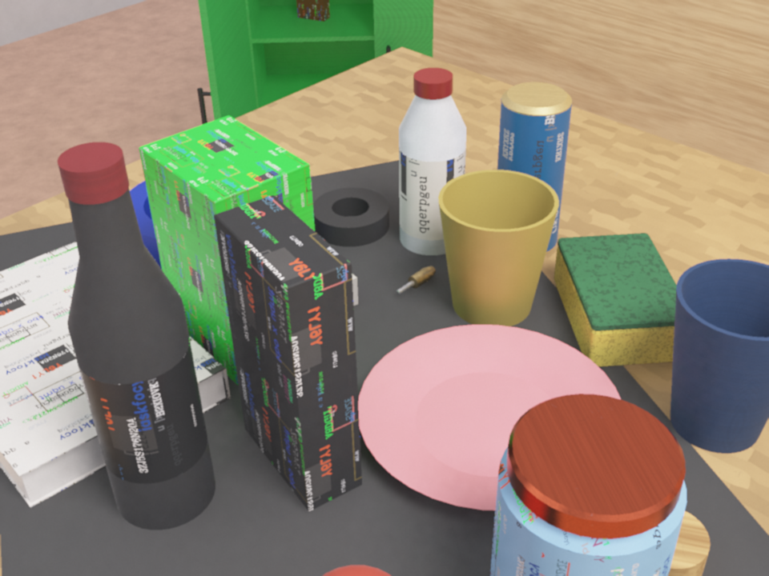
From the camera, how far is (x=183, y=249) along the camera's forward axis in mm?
634

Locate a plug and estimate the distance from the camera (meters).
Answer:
[418,278], 0.741 meters

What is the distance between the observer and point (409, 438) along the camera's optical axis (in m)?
0.604

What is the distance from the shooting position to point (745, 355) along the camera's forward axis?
53.8 cm

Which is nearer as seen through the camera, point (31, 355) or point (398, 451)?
point (398, 451)

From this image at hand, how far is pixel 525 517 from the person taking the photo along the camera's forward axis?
42.0cm

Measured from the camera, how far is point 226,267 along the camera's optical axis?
53.8 cm

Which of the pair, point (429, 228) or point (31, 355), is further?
point (429, 228)

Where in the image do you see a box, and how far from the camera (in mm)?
[293, 346], 490 mm

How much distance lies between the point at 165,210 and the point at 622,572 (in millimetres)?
375

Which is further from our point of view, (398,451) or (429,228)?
(429,228)

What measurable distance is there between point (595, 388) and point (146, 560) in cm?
30.2

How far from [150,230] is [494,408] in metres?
0.301

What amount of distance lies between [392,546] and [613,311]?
22.9cm

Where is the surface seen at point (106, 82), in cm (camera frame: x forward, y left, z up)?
(310.3, 90.9, 67.1)

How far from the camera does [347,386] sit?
0.529m

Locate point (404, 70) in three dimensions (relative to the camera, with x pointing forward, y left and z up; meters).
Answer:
(1.087, -0.023, 0.250)

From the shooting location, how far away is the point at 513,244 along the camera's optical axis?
2.122ft

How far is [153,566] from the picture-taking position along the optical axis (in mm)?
537
